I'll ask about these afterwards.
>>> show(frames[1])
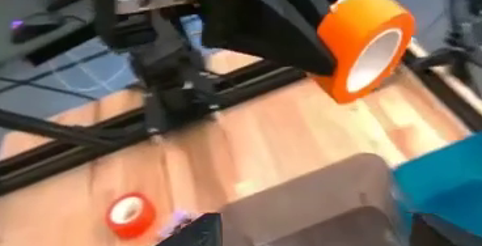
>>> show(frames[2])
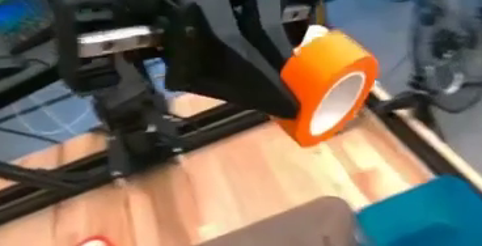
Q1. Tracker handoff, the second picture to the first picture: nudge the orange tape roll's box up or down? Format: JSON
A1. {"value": "up"}

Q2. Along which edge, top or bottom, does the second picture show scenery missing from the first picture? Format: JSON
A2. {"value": "top"}

